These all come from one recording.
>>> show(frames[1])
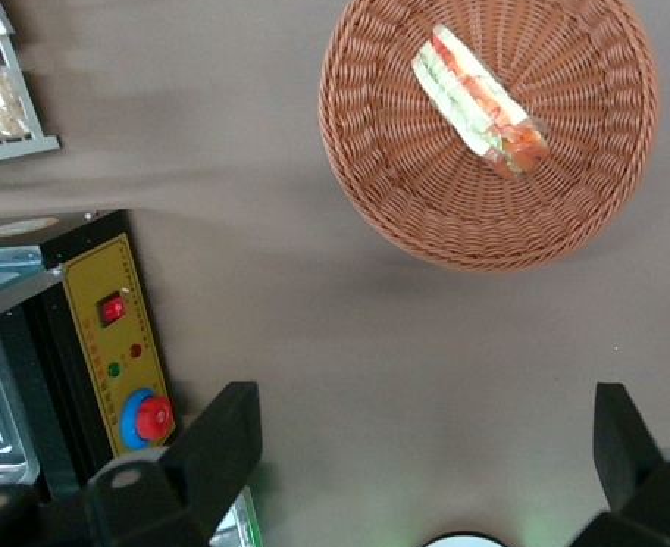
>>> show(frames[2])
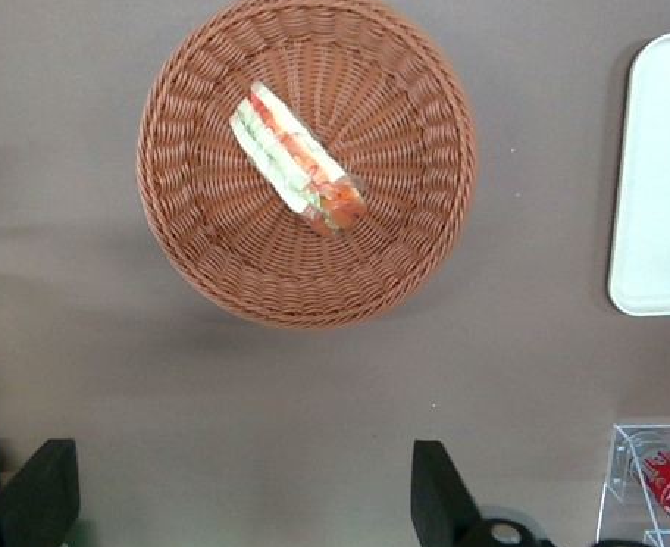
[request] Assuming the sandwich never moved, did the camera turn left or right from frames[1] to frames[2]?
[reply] right
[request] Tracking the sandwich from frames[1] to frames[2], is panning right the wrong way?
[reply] yes
